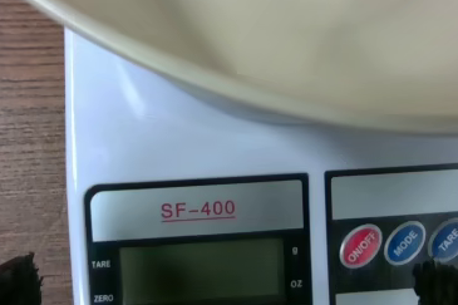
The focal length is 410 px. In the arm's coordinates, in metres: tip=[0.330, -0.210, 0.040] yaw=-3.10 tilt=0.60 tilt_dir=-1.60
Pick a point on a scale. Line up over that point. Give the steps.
Scale: at (255, 226)
Spot straight below the gripper: (230, 264)
Error right in the image ≈ 0.007 m
Error up in the image ≈ 0.012 m
Image right, in the arm's axes = (cos(yaw), sin(yaw)) = (cos(-3.10), sin(-3.10)) = (-0.999, -0.042)
Image up, in the arm's axes = (-sin(yaw), cos(yaw)) = (0.042, -0.999)
Move = error right × image right + error up × image up = 0.007 × (-0.999, -0.042) + 0.012 × (0.042, -0.999) = (-0.006, -0.012) m
Goal = tip + move = (0.330, -0.210) + (-0.006, -0.012) = (0.324, -0.222) m
Distance to move = √((-0.006)² + (-0.012)²) = 0.013 m
Lined up before the move (within 0.02 m)? 0.013 < 0.02, so yes
